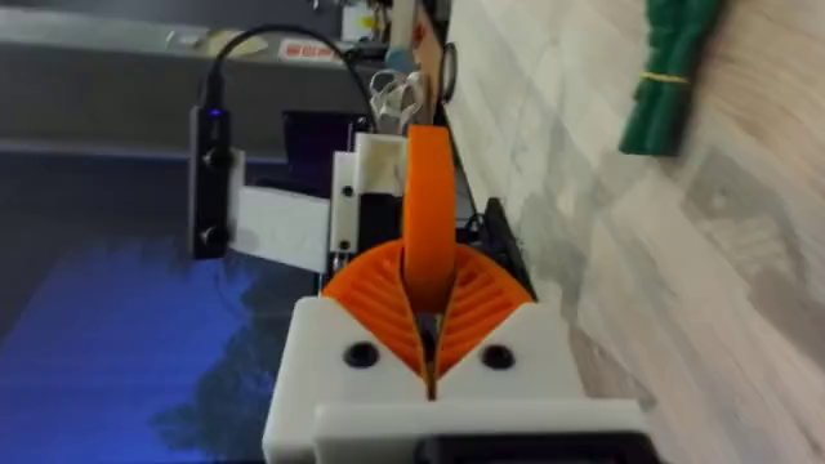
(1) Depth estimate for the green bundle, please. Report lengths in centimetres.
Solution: 24.6
